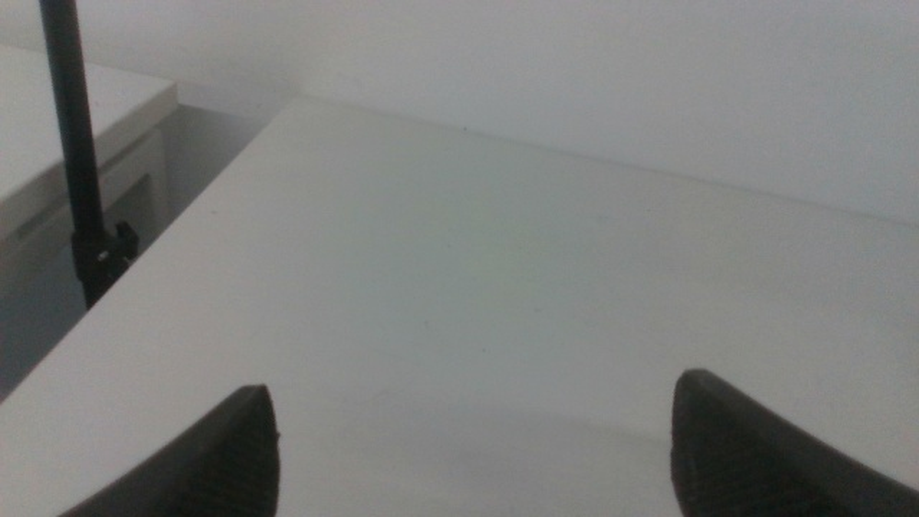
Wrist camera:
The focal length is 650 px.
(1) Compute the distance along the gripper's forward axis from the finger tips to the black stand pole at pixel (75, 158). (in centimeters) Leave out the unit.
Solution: 28
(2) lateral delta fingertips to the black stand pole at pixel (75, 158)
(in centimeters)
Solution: 23 to the left
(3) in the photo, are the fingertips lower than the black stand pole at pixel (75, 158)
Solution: yes
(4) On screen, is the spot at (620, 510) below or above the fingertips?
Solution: below
